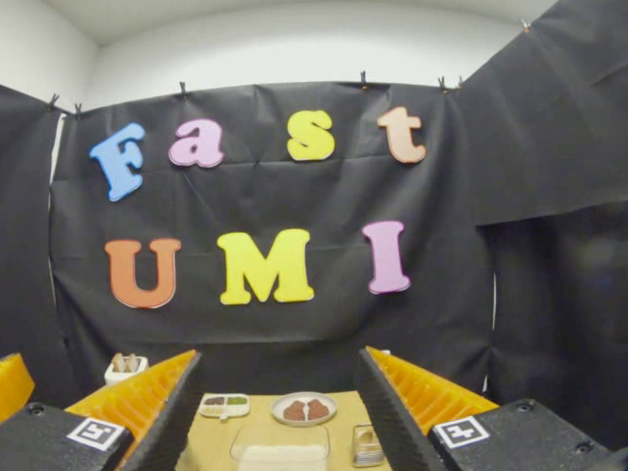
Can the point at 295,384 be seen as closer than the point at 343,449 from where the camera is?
No

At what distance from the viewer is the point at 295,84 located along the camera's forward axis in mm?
1273

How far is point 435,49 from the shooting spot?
1.771 meters

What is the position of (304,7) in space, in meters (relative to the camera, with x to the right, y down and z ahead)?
(0.007, -2.062, 1.808)

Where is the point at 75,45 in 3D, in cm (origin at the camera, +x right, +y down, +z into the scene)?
(-170.2, -163.8, 131.4)

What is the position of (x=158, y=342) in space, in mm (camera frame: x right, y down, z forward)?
(-602, 486, 1040)

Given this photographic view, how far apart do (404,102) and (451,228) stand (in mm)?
712

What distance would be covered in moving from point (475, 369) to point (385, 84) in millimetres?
1551

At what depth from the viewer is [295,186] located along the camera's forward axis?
121.4 cm

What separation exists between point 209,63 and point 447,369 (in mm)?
2350

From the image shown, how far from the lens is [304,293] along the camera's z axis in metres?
1.164

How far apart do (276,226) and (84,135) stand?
3.452 feet

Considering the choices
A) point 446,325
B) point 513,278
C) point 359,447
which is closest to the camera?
point 359,447

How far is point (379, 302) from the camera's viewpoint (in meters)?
1.164

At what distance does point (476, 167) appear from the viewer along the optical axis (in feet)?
4.085

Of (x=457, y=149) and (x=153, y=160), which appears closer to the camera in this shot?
(x=153, y=160)

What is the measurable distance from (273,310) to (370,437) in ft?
2.268

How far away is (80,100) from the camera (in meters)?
1.552

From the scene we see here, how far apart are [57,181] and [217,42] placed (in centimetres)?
152.9

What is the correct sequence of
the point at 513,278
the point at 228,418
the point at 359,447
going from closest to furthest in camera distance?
the point at 359,447
the point at 228,418
the point at 513,278

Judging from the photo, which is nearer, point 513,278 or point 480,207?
point 513,278

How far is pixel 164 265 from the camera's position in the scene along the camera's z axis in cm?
109.7

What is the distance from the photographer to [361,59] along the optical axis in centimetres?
171.5
